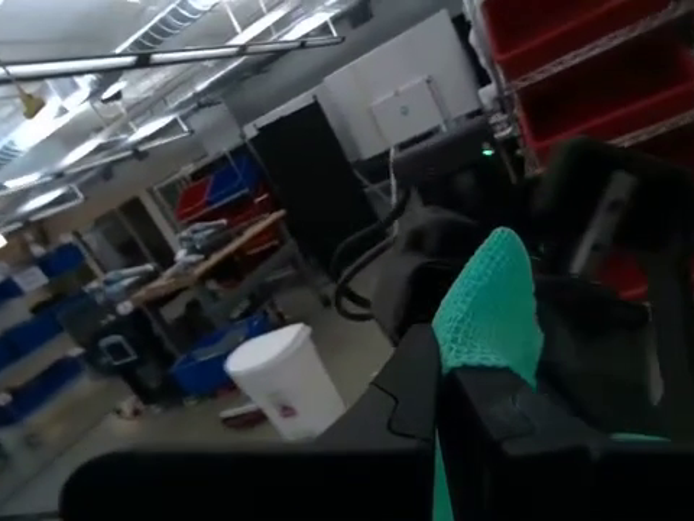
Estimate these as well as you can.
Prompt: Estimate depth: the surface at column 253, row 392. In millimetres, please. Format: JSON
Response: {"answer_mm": 2425}

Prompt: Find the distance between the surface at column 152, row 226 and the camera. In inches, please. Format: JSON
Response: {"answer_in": 219.1}

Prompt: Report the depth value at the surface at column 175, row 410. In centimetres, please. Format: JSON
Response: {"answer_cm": 396.7}

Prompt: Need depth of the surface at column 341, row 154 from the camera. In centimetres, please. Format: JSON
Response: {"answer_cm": 497.4}

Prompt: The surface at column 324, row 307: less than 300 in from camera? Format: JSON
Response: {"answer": true}

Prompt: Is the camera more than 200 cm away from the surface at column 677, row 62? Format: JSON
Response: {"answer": false}

